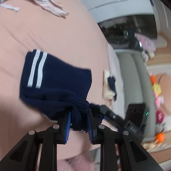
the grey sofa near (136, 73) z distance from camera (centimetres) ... 117.4
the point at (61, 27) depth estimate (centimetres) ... 26.2
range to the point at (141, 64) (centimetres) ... 120.4
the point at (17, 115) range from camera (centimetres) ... 10.9
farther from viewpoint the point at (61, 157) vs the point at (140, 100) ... point at (140, 100)
